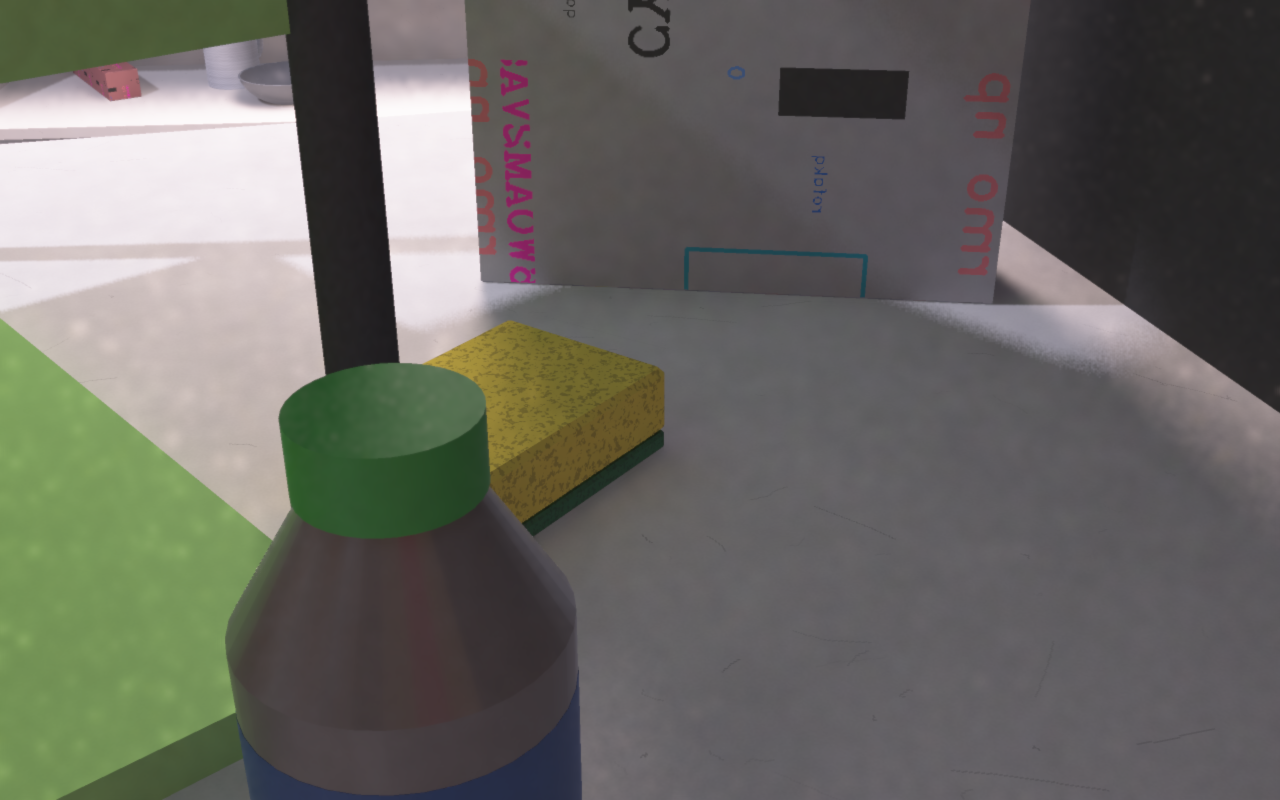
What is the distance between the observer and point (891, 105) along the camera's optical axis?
50.9 cm

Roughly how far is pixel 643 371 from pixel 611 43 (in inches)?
5.87

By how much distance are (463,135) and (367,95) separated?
18.93 inches

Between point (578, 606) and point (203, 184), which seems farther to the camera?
point (203, 184)

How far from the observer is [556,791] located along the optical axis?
0.22m

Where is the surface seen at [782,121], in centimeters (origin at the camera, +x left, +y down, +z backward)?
(-5.3, -10.3, -51.6)

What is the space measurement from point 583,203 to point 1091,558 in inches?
9.65

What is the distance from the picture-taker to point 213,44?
0.25 m

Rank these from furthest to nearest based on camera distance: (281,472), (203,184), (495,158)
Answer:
(203,184), (495,158), (281,472)

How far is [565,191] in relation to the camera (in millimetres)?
538

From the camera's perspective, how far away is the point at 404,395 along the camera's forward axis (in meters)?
0.21

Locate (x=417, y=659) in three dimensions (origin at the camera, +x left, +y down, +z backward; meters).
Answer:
(0.032, 0.037, -0.198)

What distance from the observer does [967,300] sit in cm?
54.0

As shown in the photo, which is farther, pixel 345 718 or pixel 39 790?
pixel 39 790

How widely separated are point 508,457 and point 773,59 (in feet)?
0.68

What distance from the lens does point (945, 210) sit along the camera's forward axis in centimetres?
52.5

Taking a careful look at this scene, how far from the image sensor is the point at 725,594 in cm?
37.0
